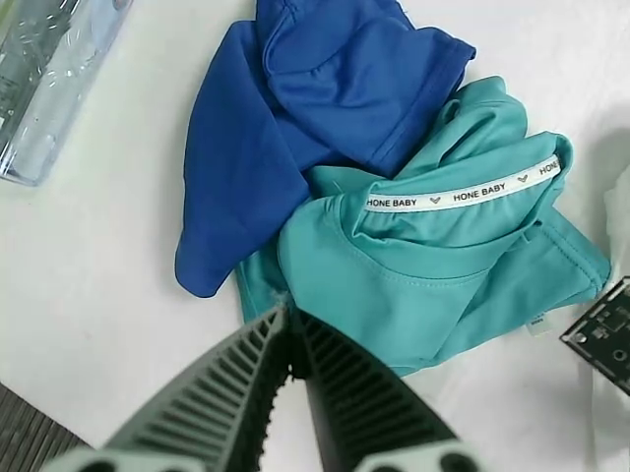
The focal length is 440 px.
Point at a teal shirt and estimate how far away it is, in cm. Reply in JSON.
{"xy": [425, 275], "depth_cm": 25.0}
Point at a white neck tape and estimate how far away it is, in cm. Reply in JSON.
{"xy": [465, 197], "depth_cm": 24.5}
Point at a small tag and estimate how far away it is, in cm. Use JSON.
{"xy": [538, 324], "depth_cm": 27.3}
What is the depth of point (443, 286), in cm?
25.2
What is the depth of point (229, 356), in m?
0.105
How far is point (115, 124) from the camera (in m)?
0.360
